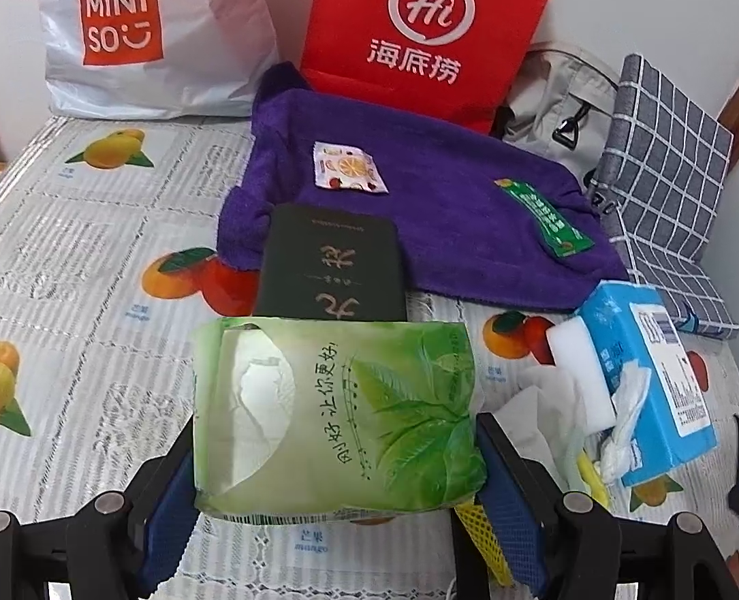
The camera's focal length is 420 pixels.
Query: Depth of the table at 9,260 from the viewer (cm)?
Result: 22.3 centimeters
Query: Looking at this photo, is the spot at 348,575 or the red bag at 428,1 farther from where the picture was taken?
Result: The red bag at 428,1
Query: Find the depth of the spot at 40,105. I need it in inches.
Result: 17.6 inches
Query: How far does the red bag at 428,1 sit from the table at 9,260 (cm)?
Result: 42.7 centimeters
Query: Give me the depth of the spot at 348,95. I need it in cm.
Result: 41.4 centimeters
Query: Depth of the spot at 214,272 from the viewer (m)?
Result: 0.269 meters
